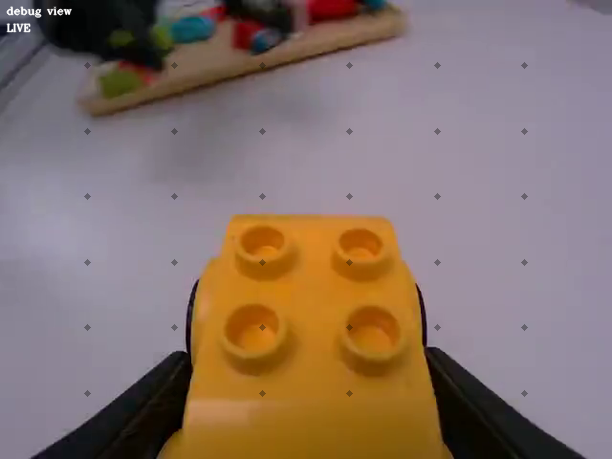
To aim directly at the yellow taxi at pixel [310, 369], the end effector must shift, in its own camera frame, up.
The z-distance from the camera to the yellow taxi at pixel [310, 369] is 66 mm.
